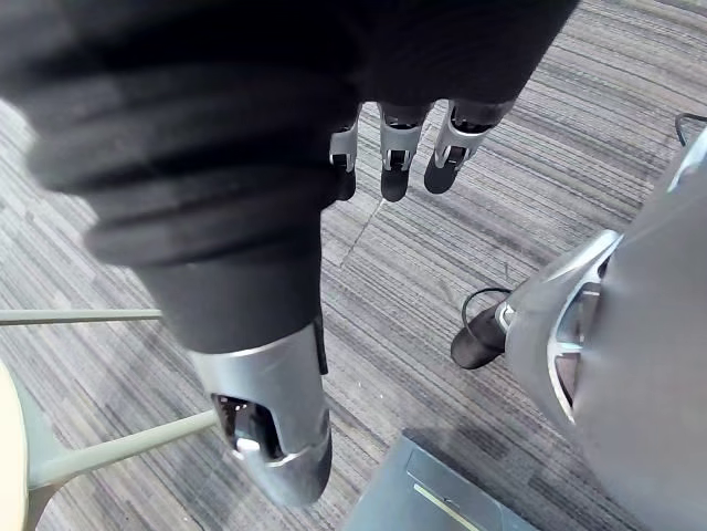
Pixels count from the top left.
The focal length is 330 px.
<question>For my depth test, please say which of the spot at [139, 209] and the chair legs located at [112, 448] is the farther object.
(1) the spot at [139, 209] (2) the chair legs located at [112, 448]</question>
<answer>2</answer>
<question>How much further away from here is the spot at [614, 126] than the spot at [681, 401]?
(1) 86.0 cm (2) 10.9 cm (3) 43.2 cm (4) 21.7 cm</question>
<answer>3</answer>
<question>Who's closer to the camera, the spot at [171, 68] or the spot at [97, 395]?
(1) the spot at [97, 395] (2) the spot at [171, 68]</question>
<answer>2</answer>
